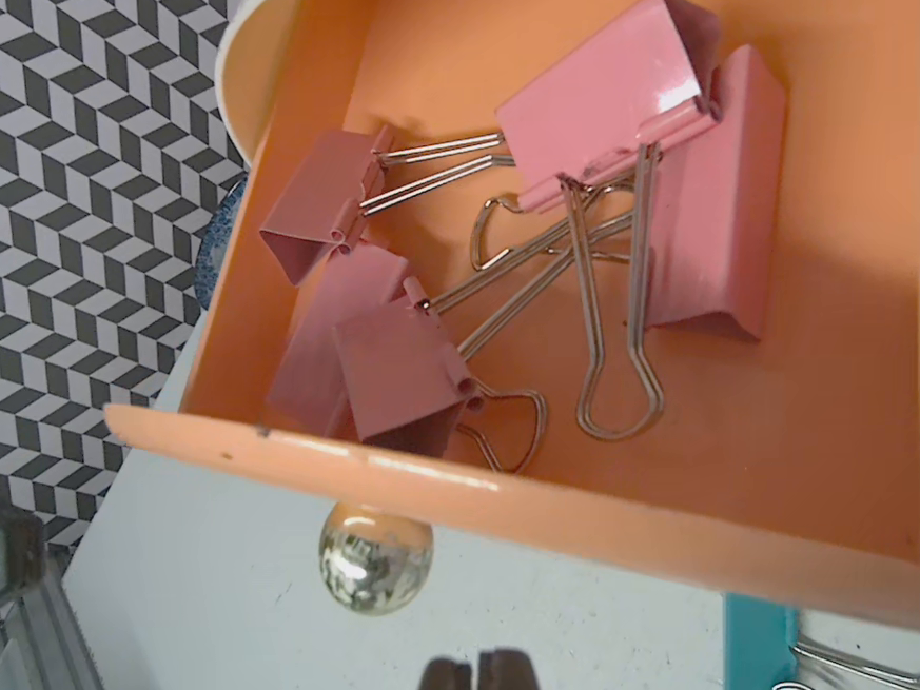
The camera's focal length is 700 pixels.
farther from lens, the blue clip at pixel (762, 627) or the pink clip at pixel (614, 100): blue clip
the pink clip at pixel (614, 100) physical width (cm): 2.6
dist the blue clip at pixel (762, 627) to the pink clip at pixel (614, 100) (cm): 20.0
